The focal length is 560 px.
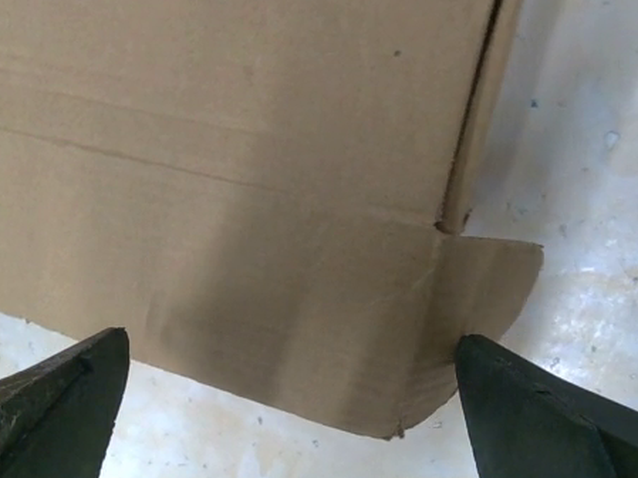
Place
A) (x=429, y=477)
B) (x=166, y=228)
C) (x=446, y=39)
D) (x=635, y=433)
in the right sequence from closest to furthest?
(x=635, y=433) < (x=446, y=39) < (x=166, y=228) < (x=429, y=477)

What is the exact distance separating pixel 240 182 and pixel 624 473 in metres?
0.10

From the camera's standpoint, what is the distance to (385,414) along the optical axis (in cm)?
14.0

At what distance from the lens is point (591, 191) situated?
18.4 centimetres

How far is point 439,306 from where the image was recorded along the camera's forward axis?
0.14m

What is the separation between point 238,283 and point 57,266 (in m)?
0.06

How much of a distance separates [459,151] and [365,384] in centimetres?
6.1

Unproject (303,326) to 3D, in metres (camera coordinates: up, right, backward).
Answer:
(-0.023, -0.004, -0.143)

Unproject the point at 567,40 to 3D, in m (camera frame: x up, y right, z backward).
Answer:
(0.062, 0.078, -0.181)

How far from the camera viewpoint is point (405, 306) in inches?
5.30

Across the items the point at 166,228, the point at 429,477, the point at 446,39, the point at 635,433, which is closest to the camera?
the point at 635,433

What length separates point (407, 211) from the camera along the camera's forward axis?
0.431ft

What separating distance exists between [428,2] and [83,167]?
0.334ft

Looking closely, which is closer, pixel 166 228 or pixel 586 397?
pixel 586 397

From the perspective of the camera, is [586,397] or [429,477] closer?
[586,397]

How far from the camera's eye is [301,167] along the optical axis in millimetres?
139

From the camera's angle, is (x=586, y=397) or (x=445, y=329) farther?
(x=445, y=329)

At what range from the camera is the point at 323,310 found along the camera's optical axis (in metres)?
0.14

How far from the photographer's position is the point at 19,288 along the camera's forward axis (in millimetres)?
170

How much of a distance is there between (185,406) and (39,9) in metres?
0.16

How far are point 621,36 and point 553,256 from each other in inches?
2.79

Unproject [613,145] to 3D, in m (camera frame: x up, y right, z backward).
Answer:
(0.029, 0.093, -0.181)

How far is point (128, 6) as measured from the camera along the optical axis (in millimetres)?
150
